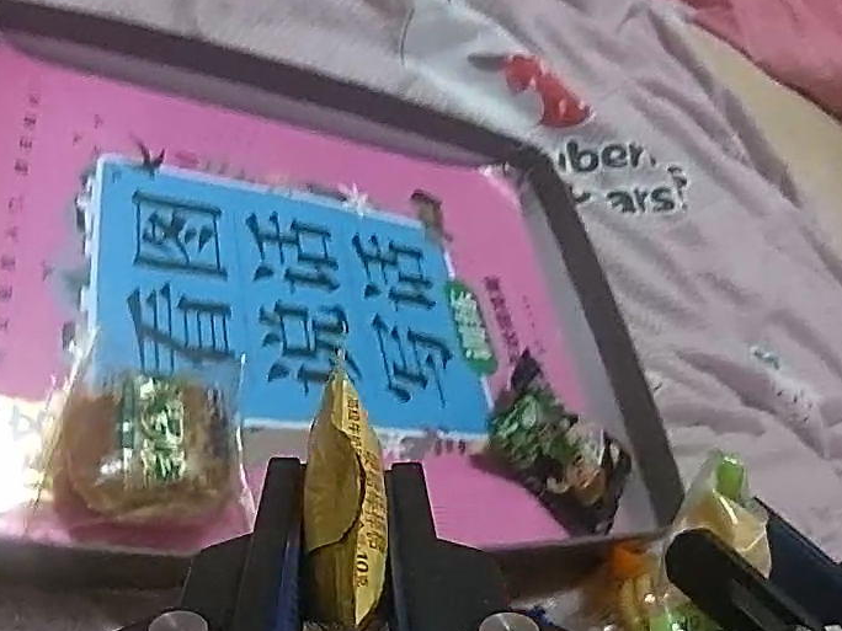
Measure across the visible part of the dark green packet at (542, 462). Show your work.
Actual size: about 3.5 cm
Edge pixels: (521, 484), (582, 423)
Size in the image = sqrt((582 - 521)^2 + (484 - 423)^2) = 86 px
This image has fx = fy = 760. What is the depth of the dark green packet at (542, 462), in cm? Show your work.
Distance = focal length * actual size / size in the image = 760 * 3.5 / 86 = 30.9 cm
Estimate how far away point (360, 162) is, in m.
0.371
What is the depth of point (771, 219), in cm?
55.0
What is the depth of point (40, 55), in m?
0.297
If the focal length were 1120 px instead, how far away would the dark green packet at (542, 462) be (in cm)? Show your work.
Distance = focal length * actual size / size in the image = 1120 * 3.5 / 86 = 45.6 cm
